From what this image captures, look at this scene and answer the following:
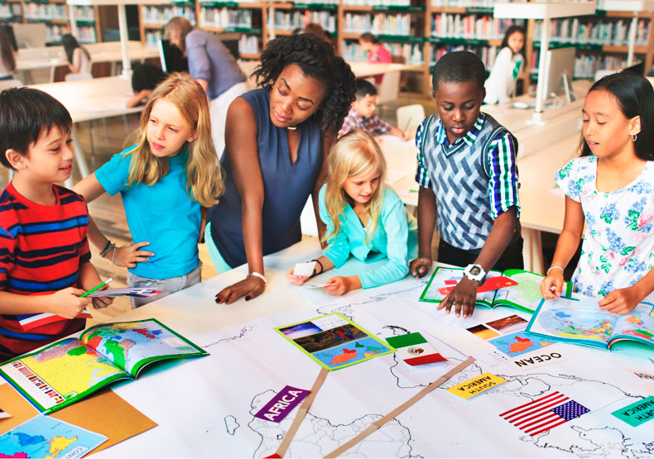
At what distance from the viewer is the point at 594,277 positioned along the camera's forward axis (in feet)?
5.82

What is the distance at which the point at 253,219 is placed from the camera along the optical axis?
1.85 m

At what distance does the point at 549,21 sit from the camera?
3.40m

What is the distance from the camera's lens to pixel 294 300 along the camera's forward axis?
1691 mm

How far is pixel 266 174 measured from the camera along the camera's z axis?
1.90 meters

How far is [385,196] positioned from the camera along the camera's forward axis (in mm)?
1898

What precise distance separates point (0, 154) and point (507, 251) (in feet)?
4.91

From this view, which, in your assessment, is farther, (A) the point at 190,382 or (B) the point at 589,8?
(B) the point at 589,8

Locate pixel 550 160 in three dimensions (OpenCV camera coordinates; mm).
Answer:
(1203, -375, 3303)

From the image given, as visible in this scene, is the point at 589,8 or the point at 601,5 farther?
the point at 601,5

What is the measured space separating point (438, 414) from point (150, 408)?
57cm

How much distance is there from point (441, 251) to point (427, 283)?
307mm

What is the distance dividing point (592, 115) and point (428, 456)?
1005 millimetres

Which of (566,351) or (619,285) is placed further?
(619,285)

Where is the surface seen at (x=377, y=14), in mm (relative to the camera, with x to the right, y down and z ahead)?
(758, -3203, 9117)

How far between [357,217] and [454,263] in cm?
38

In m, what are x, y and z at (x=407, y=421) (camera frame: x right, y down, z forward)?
(0.16, 0.37, 1.18)

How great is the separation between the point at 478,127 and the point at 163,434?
3.77 feet

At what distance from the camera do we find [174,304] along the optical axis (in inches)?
65.1

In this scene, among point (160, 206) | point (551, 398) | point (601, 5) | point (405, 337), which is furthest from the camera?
point (601, 5)

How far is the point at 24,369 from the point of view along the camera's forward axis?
130 cm

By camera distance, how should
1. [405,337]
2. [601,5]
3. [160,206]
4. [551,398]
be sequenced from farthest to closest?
[601,5] → [160,206] → [405,337] → [551,398]

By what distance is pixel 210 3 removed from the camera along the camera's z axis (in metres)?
10.0
